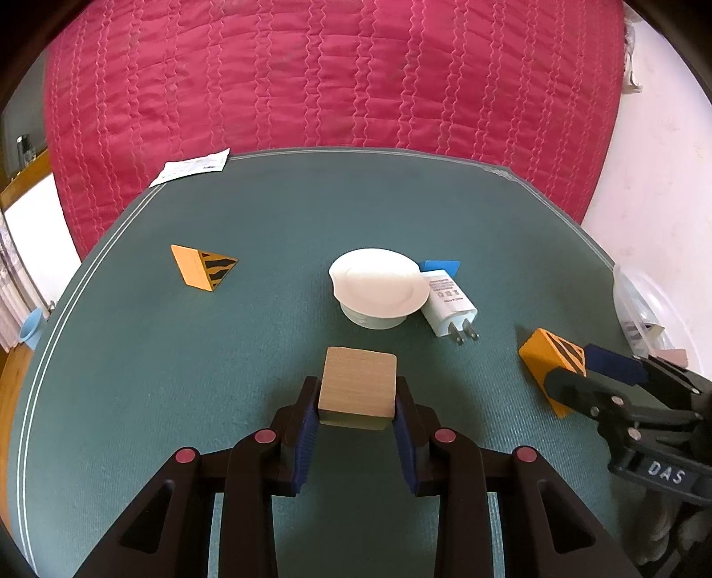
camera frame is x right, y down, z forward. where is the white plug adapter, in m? 0.057, 0.001, 0.162
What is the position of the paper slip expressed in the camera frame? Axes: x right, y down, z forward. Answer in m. -0.263, -0.269, 0.388
